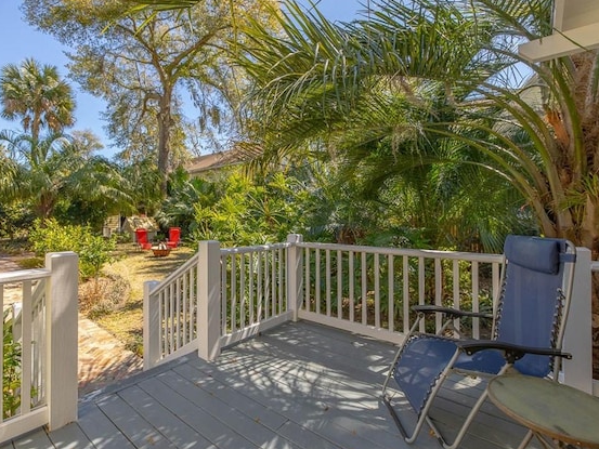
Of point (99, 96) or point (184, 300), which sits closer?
point (184, 300)

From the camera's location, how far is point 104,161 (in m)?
14.2

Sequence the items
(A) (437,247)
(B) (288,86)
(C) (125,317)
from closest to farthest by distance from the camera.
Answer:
1. (B) (288,86)
2. (A) (437,247)
3. (C) (125,317)

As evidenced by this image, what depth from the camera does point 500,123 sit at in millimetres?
3777

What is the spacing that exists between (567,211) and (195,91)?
16831 mm

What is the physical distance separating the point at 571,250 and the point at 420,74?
62.2 inches

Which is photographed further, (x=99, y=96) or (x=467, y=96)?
(x=99, y=96)

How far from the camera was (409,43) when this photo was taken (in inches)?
101

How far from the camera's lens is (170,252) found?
43.6ft

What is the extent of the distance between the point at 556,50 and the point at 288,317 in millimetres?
3511

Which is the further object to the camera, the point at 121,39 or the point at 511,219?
the point at 121,39

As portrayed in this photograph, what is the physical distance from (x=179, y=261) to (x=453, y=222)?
31.2 ft

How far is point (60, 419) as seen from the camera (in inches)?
81.8

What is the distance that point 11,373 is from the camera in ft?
7.92

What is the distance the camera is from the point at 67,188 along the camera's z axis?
12.9 m

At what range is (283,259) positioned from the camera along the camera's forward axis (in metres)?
4.28

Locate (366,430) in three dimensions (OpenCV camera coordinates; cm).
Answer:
(42, 130, 215)

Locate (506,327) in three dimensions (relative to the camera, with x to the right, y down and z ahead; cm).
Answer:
(149, 74, 252)

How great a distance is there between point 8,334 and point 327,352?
2.71 meters

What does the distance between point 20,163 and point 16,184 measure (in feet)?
3.09

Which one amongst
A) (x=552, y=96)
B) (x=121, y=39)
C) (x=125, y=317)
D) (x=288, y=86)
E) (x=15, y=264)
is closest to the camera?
(x=288, y=86)

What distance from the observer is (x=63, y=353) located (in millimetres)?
2064

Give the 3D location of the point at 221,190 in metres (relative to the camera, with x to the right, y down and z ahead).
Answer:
(-3.02, -1.29, 12.76)
